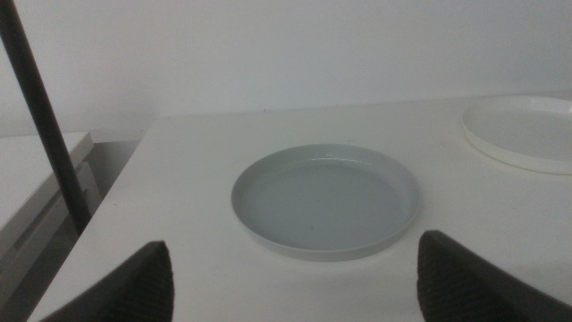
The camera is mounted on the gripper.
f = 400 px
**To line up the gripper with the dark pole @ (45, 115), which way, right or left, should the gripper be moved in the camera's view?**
Left.

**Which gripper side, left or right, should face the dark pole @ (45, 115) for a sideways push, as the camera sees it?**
Left.

